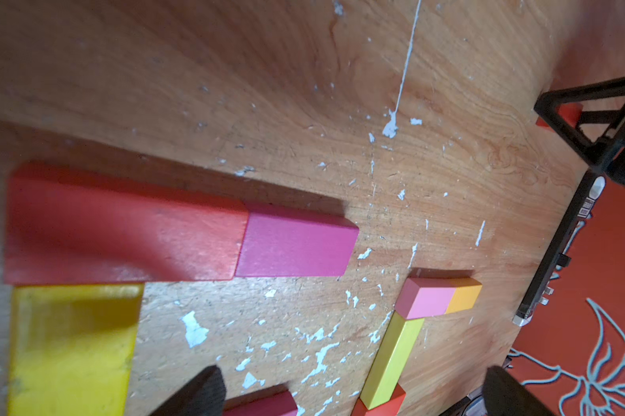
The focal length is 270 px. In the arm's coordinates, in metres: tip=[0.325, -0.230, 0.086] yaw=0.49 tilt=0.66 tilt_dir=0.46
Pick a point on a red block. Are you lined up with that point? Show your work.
Red block: pixel (93, 229)
Going straight down, the gripper lands at: (275, 281)
Gap right in the image ≈ -0.055 m
Gap up in the image ≈ 0.053 m
Image right, in the arm's axes = (cos(yaw), sin(yaw)) = (cos(0.49), sin(0.49)) = (0.882, 0.471)
Image up, in the arm's axes = (-sin(yaw), cos(yaw)) = (-0.471, 0.882)
Move = gap right * image right + gap up * image up = -0.055 * (0.882, 0.471) + 0.053 * (-0.471, 0.882) = (-0.073, 0.021) m
Target = tip + move = (0.325, -0.230) + (-0.073, 0.021) = (0.252, -0.209) m
Distance to move = sqrt((-0.073)^2 + 0.021^2) = 0.076 m
Lined up (within 0.02 m)? 0.076 >= 0.02, so no
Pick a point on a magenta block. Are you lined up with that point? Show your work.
Magenta block: pixel (293, 242)
Going straight down, the gripper lands at: (275, 281)
Gap right in the image ≈ 0.006 m
Gap up in the image ≈ 0.028 m
Image right, in the arm's axes = (cos(yaw), sin(yaw)) = (cos(0.49), sin(0.49)) = (0.882, 0.471)
Image up, in the arm's axes = (-sin(yaw), cos(yaw)) = (-0.471, 0.882)
Move = gap right * image right + gap up * image up = 0.006 * (0.882, 0.471) + 0.028 * (-0.471, 0.882) = (-0.008, 0.028) m
Target = tip + move = (0.325, -0.230) + (-0.008, 0.028) = (0.317, -0.202) m
Distance to move = sqrt((-0.008)^2 + 0.028^2) = 0.029 m
Lined up (within 0.02 m)? 0.029 >= 0.02, so no
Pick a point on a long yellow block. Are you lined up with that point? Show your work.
Long yellow block: pixel (401, 334)
Going straight down, the gripper lands at: (275, 281)
Gap right in the image ≈ 0.091 m
Gap up in the image ≈ -0.086 m
Image right, in the arm's axes = (cos(yaw), sin(yaw)) = (cos(0.49), sin(0.49)) = (0.882, 0.471)
Image up, in the arm's axes = (-sin(yaw), cos(yaw)) = (-0.471, 0.882)
Move = gap right * image right + gap up * image up = 0.091 * (0.882, 0.471) + (-0.086) * (-0.471, 0.882) = (0.121, -0.033) m
Target = tip + move = (0.325, -0.230) + (0.121, -0.033) = (0.446, -0.263) m
Distance to move = sqrt(0.121^2 + (-0.033)^2) = 0.125 m
Lined up (within 0.02 m)? 0.125 >= 0.02, so no
